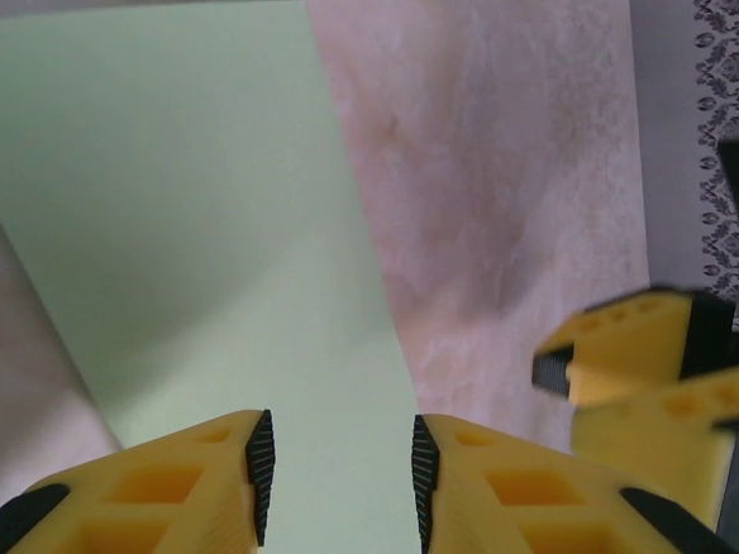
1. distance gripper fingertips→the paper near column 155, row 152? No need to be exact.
7 cm away.
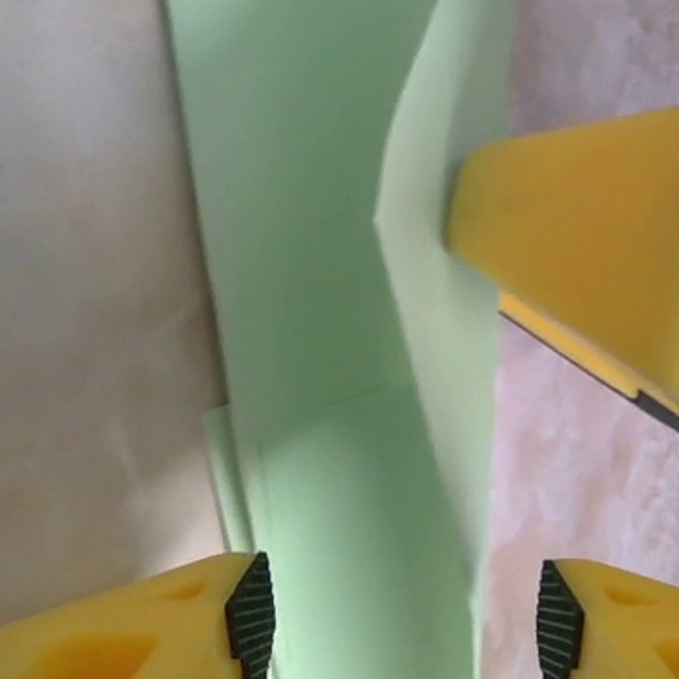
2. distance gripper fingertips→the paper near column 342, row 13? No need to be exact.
10 cm away.
